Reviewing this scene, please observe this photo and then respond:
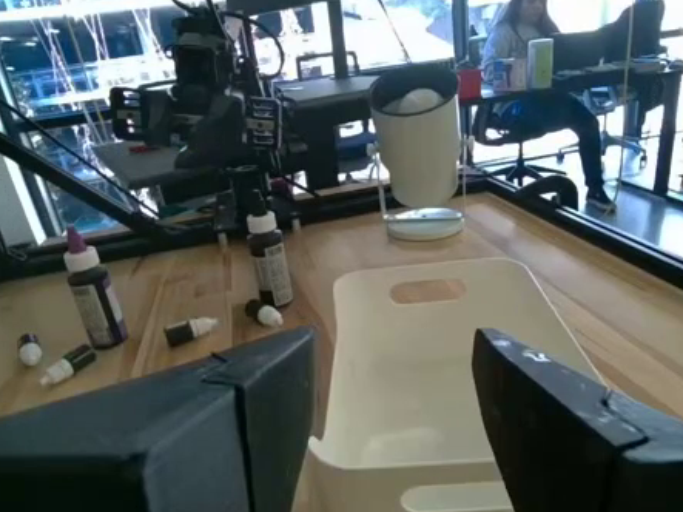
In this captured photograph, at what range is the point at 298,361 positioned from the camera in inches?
3.52

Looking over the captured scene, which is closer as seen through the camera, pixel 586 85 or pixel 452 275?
pixel 452 275

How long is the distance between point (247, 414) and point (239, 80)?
54.8 centimetres

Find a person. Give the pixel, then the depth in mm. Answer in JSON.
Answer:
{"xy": [528, 20], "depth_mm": 2606}

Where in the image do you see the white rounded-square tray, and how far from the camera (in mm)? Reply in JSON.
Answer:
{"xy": [452, 367], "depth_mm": 379}

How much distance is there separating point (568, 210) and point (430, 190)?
175mm

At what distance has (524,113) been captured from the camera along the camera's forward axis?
111.47 inches

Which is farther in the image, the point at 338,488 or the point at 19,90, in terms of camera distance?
the point at 19,90

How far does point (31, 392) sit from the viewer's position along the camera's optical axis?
1.410ft

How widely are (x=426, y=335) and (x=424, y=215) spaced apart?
0.339 m

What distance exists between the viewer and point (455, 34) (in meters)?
3.215

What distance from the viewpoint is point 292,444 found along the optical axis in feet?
0.272

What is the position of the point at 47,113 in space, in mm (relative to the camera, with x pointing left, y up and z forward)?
(1808, 876, 3106)

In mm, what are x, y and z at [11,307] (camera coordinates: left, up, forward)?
(400, -63, 612)

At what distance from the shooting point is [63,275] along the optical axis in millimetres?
697

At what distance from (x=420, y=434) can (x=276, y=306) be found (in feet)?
0.779

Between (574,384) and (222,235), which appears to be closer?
(574,384)

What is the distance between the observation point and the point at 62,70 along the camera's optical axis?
304.6 centimetres

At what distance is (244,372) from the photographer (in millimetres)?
72
